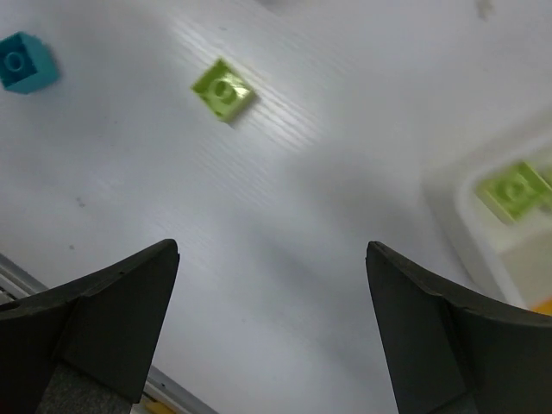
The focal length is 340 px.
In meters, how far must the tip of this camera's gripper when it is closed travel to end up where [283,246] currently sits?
0.12

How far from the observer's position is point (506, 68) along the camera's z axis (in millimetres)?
236

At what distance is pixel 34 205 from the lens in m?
0.28

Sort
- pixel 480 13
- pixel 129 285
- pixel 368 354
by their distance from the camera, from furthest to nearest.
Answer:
pixel 368 354 > pixel 480 13 > pixel 129 285

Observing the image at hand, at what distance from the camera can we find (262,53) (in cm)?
24.8

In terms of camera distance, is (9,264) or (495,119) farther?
(9,264)

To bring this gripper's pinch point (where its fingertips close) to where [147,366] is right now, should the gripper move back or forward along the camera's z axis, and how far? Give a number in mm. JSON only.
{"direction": "back", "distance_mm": 31}

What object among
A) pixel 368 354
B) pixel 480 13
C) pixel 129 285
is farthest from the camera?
pixel 368 354

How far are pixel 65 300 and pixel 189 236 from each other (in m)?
0.20

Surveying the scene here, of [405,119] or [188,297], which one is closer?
[405,119]

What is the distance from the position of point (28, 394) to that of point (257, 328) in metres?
0.23

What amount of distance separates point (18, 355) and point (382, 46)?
0.26 meters

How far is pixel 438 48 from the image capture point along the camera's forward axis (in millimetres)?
238

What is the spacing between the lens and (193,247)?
27.4 centimetres

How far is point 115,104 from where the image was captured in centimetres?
26.2

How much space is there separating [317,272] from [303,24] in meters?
0.19

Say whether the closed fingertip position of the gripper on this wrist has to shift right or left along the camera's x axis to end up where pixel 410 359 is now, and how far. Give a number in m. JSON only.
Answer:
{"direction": "right", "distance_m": 0.042}

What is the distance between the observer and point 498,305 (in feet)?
0.26

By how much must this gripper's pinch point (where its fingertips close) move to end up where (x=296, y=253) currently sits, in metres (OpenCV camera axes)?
(0.016, 0.019, 0.119)

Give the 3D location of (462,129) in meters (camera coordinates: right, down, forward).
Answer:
(0.130, -0.054, 0.245)

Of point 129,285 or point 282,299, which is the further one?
point 282,299

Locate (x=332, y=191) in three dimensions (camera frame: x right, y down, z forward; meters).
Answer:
(0.037, -0.010, 0.259)

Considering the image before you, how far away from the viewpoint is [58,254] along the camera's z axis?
28.5 centimetres

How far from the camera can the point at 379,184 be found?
255 millimetres

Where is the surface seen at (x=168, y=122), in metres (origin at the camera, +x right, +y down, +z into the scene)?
(-0.089, -0.064, 0.261)

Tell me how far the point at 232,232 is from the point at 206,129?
82 mm

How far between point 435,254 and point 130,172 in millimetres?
248
